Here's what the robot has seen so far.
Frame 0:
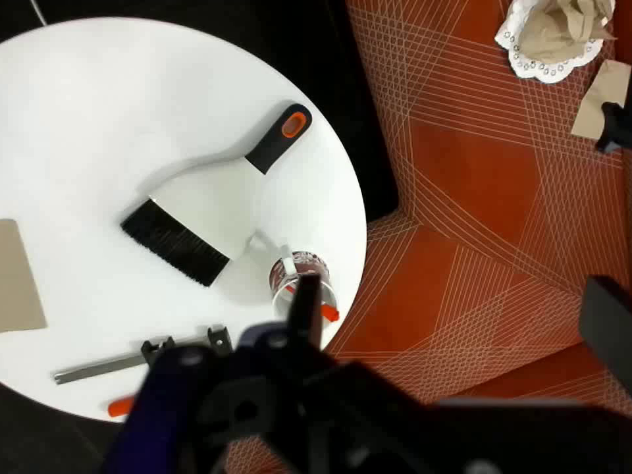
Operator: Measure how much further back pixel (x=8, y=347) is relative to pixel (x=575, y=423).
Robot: The gap is 645 mm.
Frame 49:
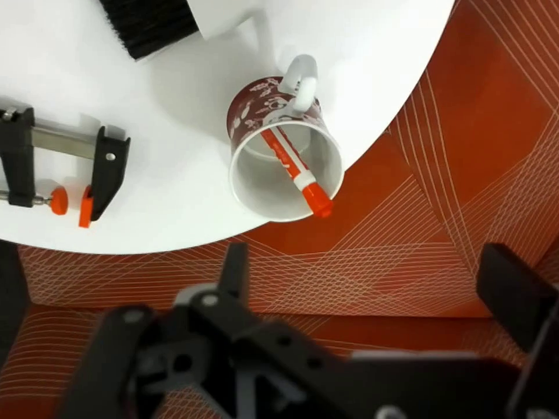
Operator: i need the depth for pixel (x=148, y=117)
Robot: About 393 mm.
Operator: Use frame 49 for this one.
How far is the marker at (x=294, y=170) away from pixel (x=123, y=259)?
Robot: Just about 604 mm.
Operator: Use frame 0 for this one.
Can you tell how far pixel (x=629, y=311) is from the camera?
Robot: Somewhere near 126 mm.
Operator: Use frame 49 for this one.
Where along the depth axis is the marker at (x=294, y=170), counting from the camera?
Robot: 354 mm.
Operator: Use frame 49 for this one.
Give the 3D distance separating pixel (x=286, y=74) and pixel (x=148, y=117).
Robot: 132 mm
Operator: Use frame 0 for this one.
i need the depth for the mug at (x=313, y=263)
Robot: It's roughly 718 mm from the lens.
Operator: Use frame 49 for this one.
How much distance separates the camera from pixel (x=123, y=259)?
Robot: The camera is 849 mm from pixel (x=123, y=259).
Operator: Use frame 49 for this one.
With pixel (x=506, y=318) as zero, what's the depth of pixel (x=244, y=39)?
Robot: Something like 223 mm.
